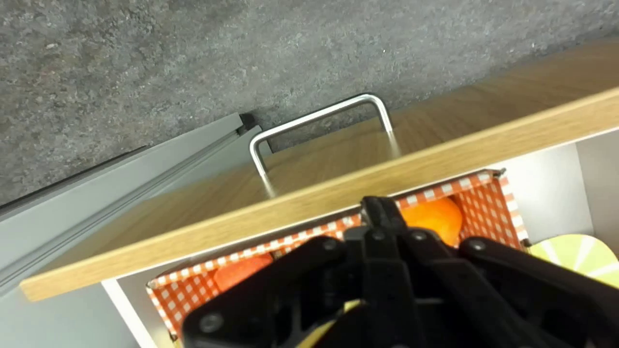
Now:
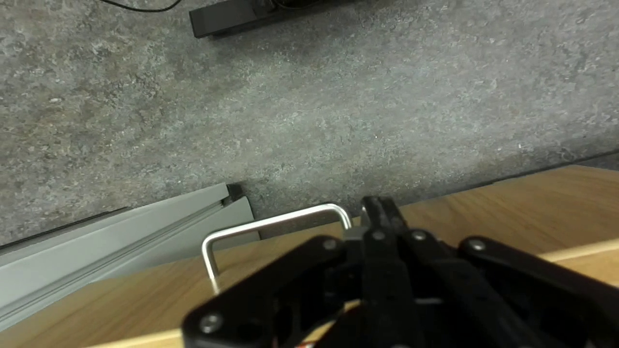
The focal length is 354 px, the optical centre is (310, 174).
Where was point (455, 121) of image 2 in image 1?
[466, 25]
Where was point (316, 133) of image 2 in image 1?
[323, 53]
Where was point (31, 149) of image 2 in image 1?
[39, 99]
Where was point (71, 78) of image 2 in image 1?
[63, 20]
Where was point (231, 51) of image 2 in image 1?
out of view
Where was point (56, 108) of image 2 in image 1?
[54, 55]
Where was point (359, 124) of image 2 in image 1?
[365, 39]
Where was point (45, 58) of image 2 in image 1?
[31, 1]
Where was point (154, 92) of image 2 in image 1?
[150, 26]
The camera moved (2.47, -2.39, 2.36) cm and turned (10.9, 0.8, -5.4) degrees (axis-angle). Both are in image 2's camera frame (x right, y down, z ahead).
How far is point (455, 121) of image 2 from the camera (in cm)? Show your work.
In image 1: (466, 25)
Lens distortion: small
Without the rotation = (466, 25) rotated by (-10.9, -0.8, 5.4) degrees = (461, 114)
Parallax in y = 114 − 121 = -7 px, too small to triangulate
Depth ≈ 95.1 cm
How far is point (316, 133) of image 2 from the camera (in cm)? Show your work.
In image 1: (323, 53)
Lens distortion: small
Without the rotation = (323, 53) rotated by (-10.9, -0.8, 5.4) degrees = (325, 126)
Parallax in x = 325 − 316 = 9 px, too small to triangulate
Depth ≈ 101.9 cm
